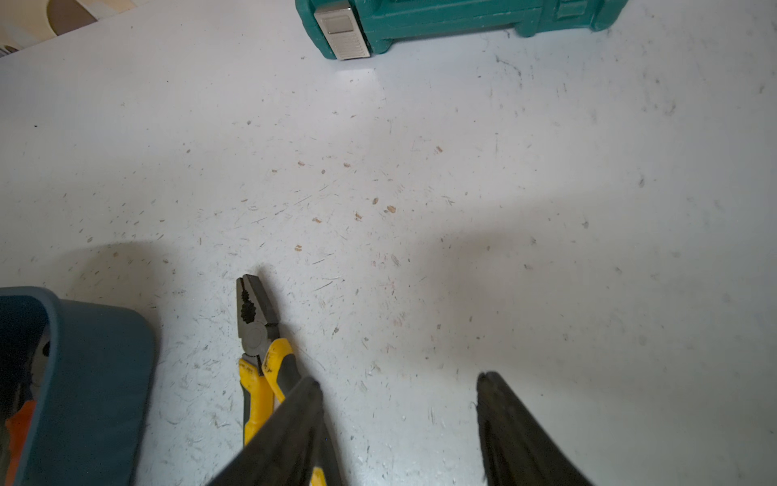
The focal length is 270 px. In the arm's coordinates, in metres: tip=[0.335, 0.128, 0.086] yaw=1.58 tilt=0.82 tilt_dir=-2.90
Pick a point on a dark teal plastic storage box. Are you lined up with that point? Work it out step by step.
Dark teal plastic storage box: at (87, 419)
Going straight down, the gripper lands at: (434, 372)
Offset right in the picture ~ -0.205 m
Offset up in the picture ~ -0.027 m
Picture right, in the arm's axes = (cos(yaw), sin(yaw)) = (cos(1.58), sin(1.58)) = (-0.009, 1.000)
Picture up, in the arm's axes = (-sin(yaw), cos(yaw)) = (-1.000, -0.009)
Move = offset right * picture right + offset up * picture up = -0.205 * (-0.009, 1.000) + (-0.027) * (-1.000, -0.009) = (0.029, -0.205) m
Target = tip + move = (0.335, 0.128) + (0.029, -0.205) = (0.364, -0.077) m
Distance to move = sqrt(0.029**2 + (-0.205)**2) = 0.207 m
Lined up (within 0.02 m)? 0.207 >= 0.02, so no
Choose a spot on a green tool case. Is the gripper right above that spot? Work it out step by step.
Green tool case: at (389, 21)
Going straight down, the gripper lands at: (434, 372)
Offset right in the picture ~ -0.021 m
Offset up in the picture ~ 0.235 m
Picture right, in the arm's axes = (cos(yaw), sin(yaw)) = (cos(1.58), sin(1.58)) = (-0.009, 1.000)
Picture up, in the arm's axes = (-sin(yaw), cos(yaw)) = (-1.000, -0.009)
Move = offset right * picture right + offset up * picture up = -0.021 * (-0.009, 1.000) + 0.235 * (-1.000, -0.009) = (-0.235, -0.023) m
Target = tip + move = (0.335, 0.128) + (-0.235, -0.023) = (0.100, 0.105) m
Distance to move = sqrt((-0.235)**2 + (-0.023)**2) = 0.236 m
Lined up (within 0.02 m)? 0.236 >= 0.02, so no
